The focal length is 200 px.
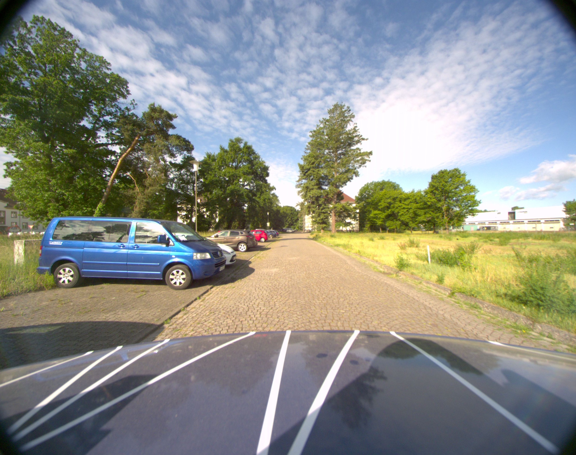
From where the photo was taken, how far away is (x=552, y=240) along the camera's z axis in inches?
754

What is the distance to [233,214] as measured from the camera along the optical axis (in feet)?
170

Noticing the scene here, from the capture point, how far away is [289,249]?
15.7 metres

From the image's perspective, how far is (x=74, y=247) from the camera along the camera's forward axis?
535cm

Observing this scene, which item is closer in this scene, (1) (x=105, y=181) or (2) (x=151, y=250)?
(2) (x=151, y=250)

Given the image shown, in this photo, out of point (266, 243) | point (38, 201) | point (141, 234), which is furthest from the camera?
point (38, 201)

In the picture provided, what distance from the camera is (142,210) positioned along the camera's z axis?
29.3 metres

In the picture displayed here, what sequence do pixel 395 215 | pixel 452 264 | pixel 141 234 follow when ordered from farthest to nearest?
pixel 395 215, pixel 452 264, pixel 141 234

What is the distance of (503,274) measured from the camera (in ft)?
21.5

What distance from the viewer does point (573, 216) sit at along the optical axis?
75.6 meters

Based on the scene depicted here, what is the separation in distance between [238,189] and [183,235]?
46523 mm

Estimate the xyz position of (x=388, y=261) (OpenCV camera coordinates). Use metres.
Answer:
(4.58, 1.48, 9.36)

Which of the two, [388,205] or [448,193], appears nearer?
[448,193]

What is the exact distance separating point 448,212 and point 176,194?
49565 millimetres

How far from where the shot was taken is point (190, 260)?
534 cm

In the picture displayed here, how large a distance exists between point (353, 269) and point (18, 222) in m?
116

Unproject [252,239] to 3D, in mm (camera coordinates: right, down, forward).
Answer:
(-2615, 726, 14475)

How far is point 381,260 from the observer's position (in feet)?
32.9

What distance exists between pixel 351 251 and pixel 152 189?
29.7 meters

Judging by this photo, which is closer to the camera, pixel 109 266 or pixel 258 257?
pixel 109 266

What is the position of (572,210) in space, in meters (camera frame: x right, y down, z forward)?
(106.36, -7.15, 75.88)

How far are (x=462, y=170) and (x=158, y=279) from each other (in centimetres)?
4521

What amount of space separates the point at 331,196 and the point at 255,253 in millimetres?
37809
